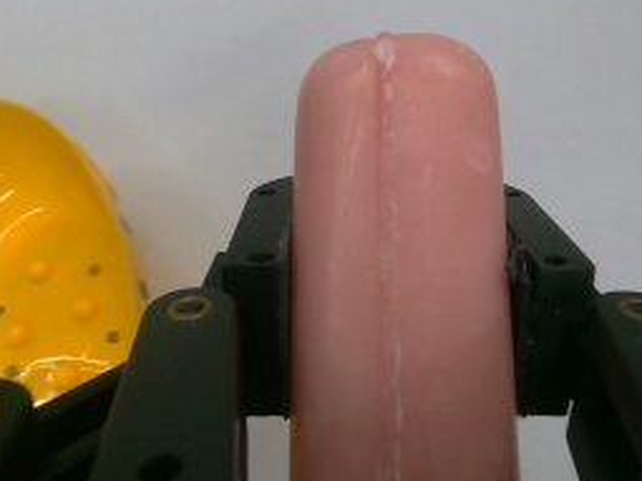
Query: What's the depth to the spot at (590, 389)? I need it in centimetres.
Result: 7.4
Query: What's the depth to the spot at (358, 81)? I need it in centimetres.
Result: 8.5
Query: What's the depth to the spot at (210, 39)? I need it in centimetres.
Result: 23.9
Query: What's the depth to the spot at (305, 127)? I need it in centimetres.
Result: 9.0
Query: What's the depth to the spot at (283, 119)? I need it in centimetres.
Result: 22.5
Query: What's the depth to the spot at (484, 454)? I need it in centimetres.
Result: 7.4
